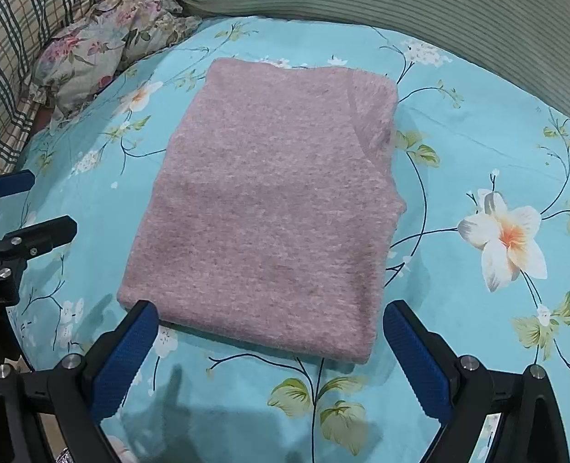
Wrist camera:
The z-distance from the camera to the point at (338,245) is 0.20 m.
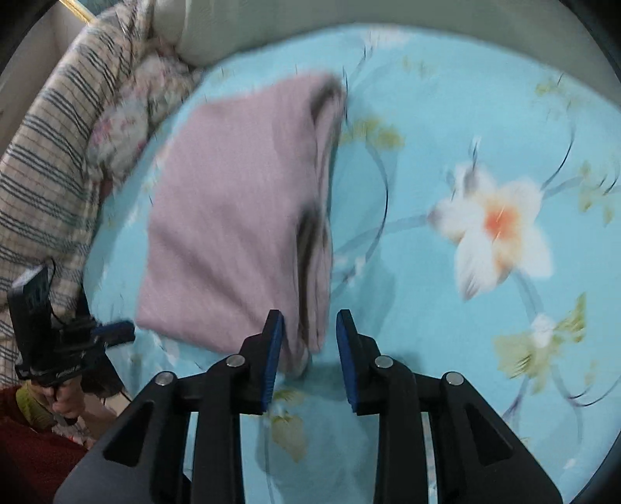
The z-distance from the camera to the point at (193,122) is 0.22 m.
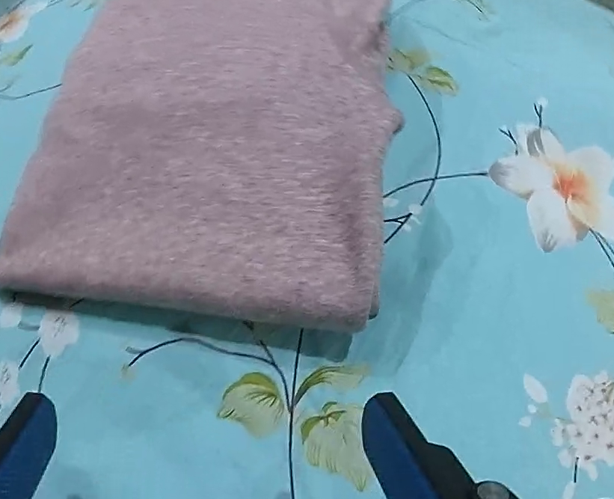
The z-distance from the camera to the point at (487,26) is 0.35 m.
